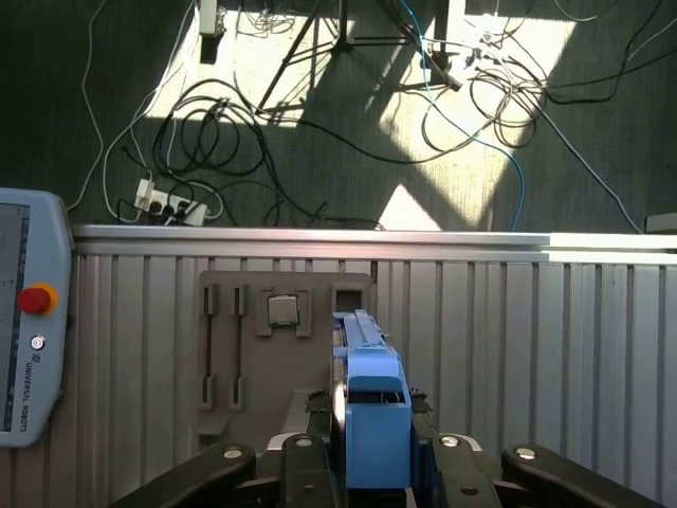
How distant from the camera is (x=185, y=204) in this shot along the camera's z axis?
1.322 meters

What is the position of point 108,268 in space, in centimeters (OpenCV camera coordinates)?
(-28.2, 1.1, 51.0)

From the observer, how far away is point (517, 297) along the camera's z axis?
512mm

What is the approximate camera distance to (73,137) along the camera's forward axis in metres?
1.360

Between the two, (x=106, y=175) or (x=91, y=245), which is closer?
(x=91, y=245)

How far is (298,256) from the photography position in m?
0.512

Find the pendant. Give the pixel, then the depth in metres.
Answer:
(32,318), 0.472 metres

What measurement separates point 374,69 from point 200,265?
1077 millimetres

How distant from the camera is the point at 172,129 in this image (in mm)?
1352

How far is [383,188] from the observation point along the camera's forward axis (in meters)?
1.345

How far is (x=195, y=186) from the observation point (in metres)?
1.346

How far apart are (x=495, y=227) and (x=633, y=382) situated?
0.887 m

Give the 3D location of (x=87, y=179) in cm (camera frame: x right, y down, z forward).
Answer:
(-82.0, -26.1, 135.4)

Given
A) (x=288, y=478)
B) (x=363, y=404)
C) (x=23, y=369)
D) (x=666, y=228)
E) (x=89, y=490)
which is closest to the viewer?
(x=288, y=478)

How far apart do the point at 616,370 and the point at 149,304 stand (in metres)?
0.581

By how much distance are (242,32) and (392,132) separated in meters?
0.588

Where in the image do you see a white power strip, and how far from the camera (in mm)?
(169, 206), 1320 mm

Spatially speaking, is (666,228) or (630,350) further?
(666,228)

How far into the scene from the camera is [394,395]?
13.5cm

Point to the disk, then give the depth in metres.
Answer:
[371,391], 0.134 metres

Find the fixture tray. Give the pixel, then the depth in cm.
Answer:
(254,291), 49.9 cm

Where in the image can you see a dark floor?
(62, 105)
